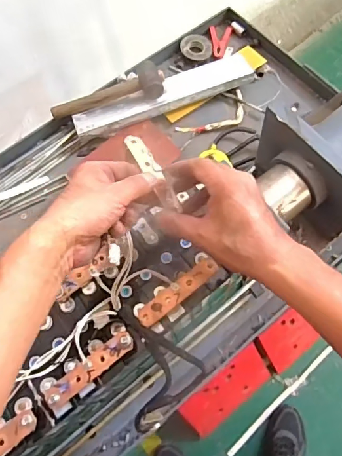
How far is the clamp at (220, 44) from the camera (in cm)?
105.0
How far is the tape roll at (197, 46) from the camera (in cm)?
102.4
